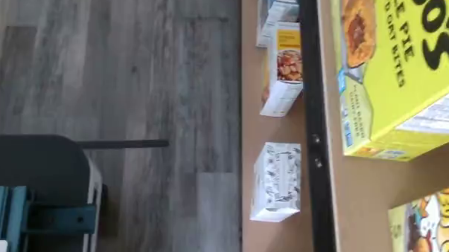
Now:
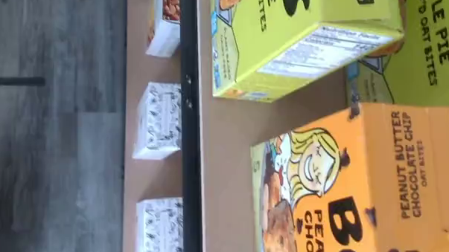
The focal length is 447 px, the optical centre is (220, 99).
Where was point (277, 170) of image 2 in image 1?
[424, 235]
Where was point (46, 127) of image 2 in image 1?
[169, 187]
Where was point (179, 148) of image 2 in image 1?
[299, 210]
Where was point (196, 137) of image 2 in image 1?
[327, 197]
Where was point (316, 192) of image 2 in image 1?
out of view
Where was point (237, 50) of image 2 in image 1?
[370, 107]
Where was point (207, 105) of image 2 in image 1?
[338, 165]
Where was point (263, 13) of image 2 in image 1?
[399, 69]
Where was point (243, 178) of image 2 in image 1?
[382, 243]
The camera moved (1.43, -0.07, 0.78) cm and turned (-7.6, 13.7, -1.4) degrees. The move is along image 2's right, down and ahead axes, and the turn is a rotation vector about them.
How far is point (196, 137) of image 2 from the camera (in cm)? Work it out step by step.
Match in image 1: (327, 197)
Lens distortion: small
With the camera's turn undone = (327, 197) rotated by (7.6, -13.7, 1.4) degrees = (215, 135)
Parallax in x = 215 - 196 = 19 px
Pixels from centre = 215 - 220 = -5 px
Depth = (focal length × move right - pixels from centre × move ahead) / parallax = (447 × 1.43 - (-5) × 0.78) / 19 = (639.21 - (-3.9)) / 19 = 643.11 / 19 = 33.8 cm
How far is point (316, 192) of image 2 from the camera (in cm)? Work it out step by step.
Match in image 1: out of view, so can't triangulate
Depth ≈ 23.0 cm
